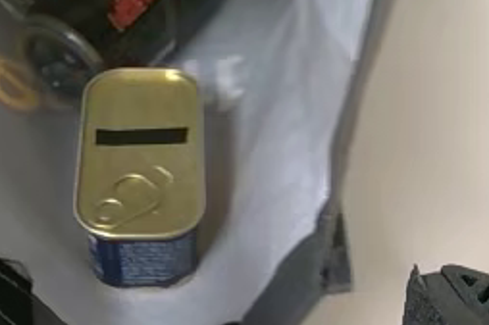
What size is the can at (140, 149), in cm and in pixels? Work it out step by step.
Real size ≈ 10.5 cm
Edge pixels: (140, 70), (140, 285)
Size in the image = 285 − 70 = 215 px
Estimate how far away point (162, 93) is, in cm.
36.3
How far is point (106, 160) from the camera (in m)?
0.342
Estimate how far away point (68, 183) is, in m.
0.387
